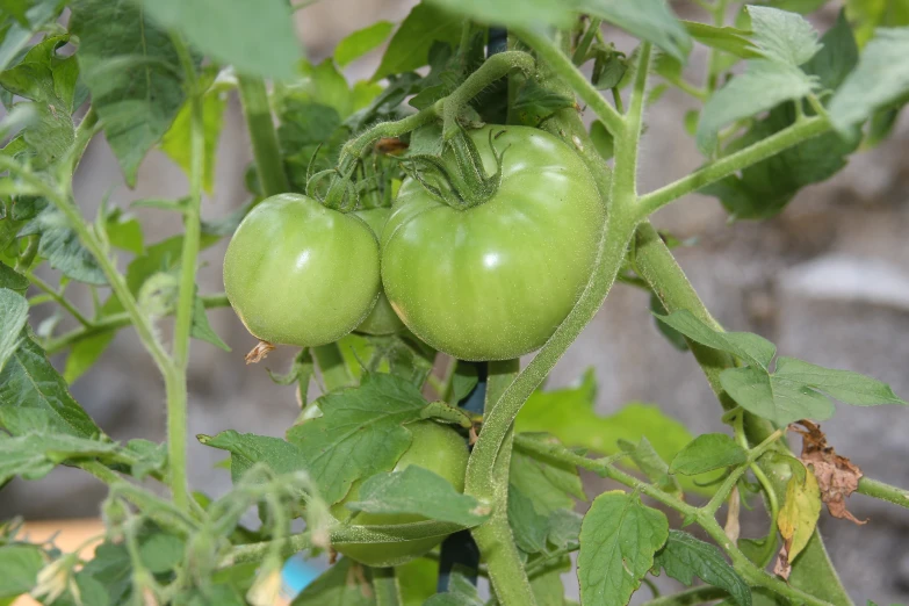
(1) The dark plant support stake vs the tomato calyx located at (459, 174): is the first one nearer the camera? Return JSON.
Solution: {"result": false}
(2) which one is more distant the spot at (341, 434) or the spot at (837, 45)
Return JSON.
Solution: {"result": "spot at (837, 45)"}
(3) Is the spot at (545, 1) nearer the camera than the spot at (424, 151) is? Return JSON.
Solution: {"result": true}
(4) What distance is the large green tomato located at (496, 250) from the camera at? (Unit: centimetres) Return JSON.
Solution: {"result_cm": 42.9}
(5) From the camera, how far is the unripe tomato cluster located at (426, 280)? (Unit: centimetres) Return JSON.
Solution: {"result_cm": 43.4}
